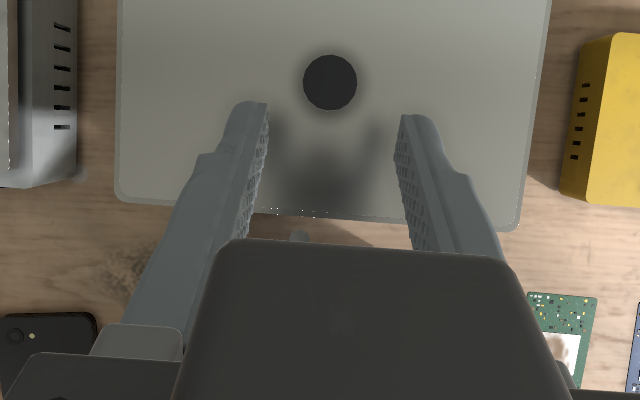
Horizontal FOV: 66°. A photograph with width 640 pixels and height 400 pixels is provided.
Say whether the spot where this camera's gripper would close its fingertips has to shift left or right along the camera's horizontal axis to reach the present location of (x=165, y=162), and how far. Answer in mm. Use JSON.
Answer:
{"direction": "left", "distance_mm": 73}

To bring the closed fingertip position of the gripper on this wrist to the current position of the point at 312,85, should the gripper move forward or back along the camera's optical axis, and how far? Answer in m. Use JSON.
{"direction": "forward", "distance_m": 0.031}

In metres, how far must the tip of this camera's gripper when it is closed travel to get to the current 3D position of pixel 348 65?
0.043

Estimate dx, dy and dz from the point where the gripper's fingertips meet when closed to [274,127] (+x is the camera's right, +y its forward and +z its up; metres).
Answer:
(-0.024, 0.052, 0.009)

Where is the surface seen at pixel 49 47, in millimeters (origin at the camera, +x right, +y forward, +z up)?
(-160, 294, 90)

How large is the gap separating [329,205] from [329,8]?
0.280ft

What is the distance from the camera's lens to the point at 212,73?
0.707ft

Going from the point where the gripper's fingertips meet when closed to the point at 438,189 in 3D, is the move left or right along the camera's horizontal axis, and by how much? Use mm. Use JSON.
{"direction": "right", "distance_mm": 25}

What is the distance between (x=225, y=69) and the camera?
0.707ft

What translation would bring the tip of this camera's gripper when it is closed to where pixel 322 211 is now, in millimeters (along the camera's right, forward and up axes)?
(-3, 59, -28)

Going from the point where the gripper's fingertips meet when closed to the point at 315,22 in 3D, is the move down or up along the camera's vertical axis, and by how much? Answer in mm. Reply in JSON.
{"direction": "up", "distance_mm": 53}

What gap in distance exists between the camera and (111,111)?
33.9 centimetres

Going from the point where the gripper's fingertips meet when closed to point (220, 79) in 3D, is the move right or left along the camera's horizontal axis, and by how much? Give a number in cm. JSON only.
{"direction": "left", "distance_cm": 4.8}

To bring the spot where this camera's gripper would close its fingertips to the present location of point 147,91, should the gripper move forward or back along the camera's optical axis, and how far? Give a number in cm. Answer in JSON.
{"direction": "forward", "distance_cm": 4.9}

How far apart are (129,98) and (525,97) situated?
0.174 metres

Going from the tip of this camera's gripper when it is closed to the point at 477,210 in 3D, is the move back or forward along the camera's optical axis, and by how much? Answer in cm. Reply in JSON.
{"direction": "back", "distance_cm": 5.0}

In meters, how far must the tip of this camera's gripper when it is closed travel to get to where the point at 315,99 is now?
0.037

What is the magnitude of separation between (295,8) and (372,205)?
0.302 ft

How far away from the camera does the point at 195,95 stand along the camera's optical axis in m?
0.217

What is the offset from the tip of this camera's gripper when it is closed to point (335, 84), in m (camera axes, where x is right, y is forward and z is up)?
(0.002, 0.031, 0.023)
